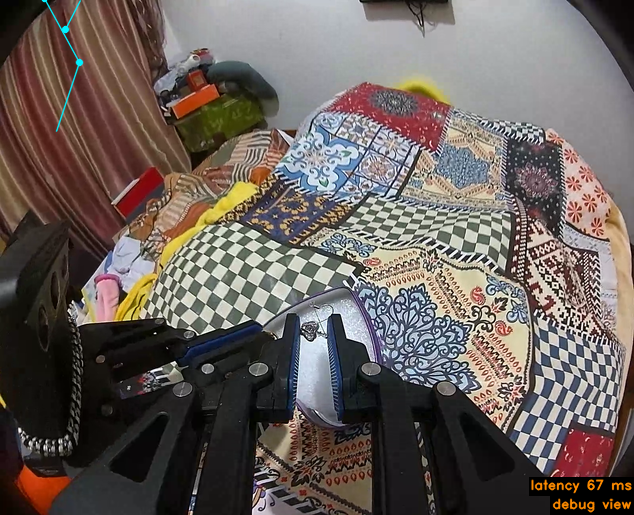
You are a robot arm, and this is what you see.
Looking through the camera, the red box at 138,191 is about 0.914 m away.
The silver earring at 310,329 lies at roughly 0.181 m from the camera.
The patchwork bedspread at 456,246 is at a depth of 0.216 m.
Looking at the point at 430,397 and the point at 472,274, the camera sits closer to the point at 430,397.
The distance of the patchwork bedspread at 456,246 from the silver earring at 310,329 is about 0.166 m.
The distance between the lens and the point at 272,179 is 0.356 m.
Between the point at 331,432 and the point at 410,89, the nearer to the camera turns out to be the point at 331,432.
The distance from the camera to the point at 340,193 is 0.349 m.
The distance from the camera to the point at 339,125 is 0.404 m.
